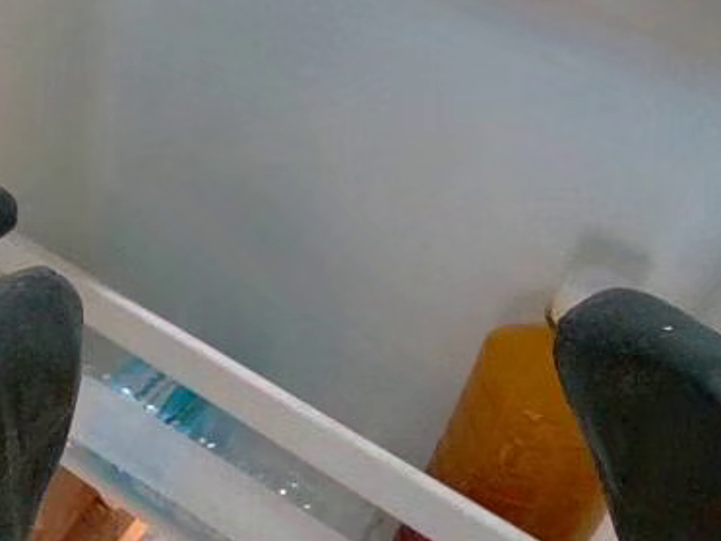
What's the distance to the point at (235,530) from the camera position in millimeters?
The point at (235,530) sits 370 mm from the camera.
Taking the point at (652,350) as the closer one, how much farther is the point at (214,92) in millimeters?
The extra depth of the point at (214,92) over the point at (652,350) is 301 mm.
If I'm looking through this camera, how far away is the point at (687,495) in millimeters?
The point at (687,495) is at a depth of 79 mm.
